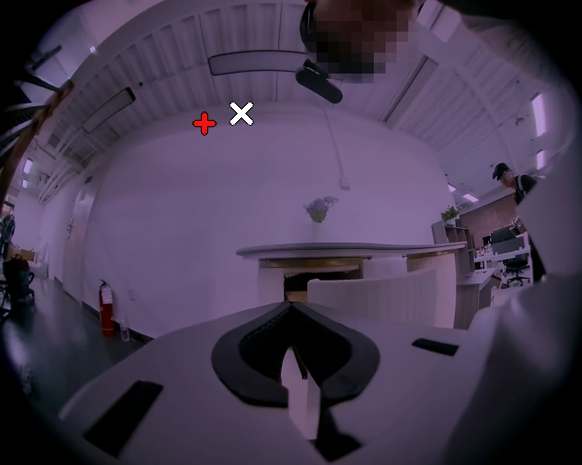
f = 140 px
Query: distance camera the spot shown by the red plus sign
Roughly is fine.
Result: The spot shown by the red plus sign lies at roughly 1123mm from the camera.
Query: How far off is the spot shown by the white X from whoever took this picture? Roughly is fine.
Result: The distance between the lens and the spot shown by the white X is 1190mm.
